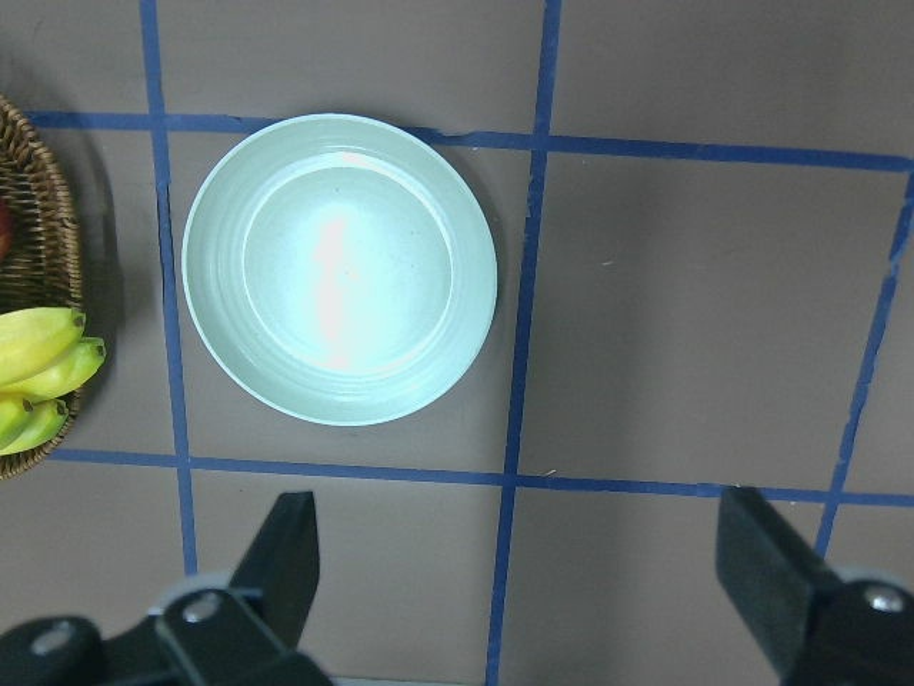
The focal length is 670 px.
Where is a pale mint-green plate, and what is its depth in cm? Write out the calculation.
Position in the image: (337, 260)
Edge pixels: (183, 270), (496, 270)
Span in the image = 496 - 183 = 313 px
True span ≈ 19.3 cm
Distance from the camera = focal length × true span / span in the image = 670 × 19.3 / 313 = 41.3 cm
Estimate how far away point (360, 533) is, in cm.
49.9
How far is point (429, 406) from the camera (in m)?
0.47
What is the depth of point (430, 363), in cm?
44.2
